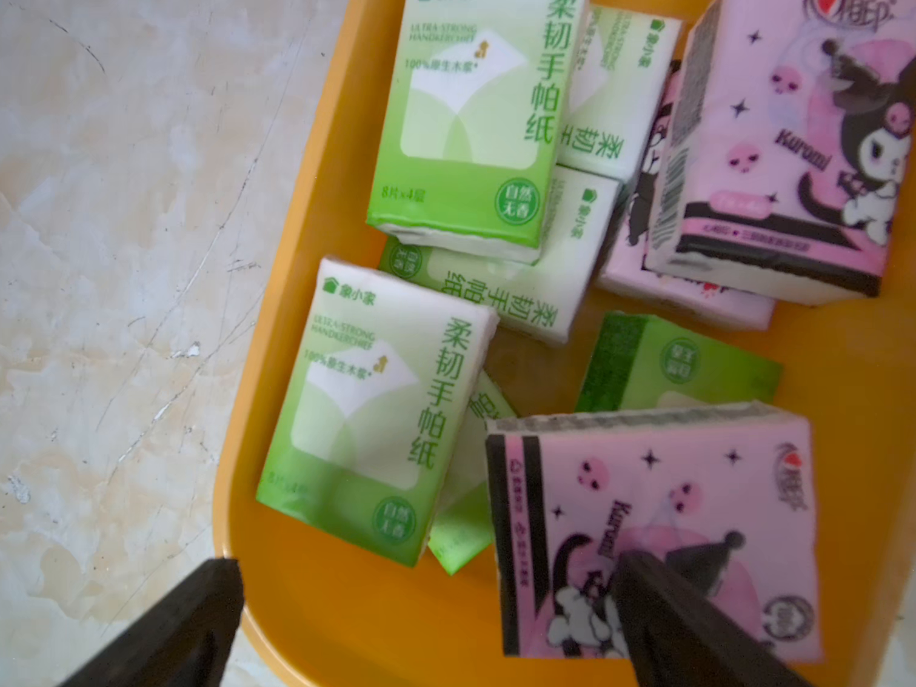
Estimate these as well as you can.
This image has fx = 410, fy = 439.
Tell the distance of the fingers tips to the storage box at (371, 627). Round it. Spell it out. Two inches
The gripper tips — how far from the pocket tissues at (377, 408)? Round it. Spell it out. Two inches
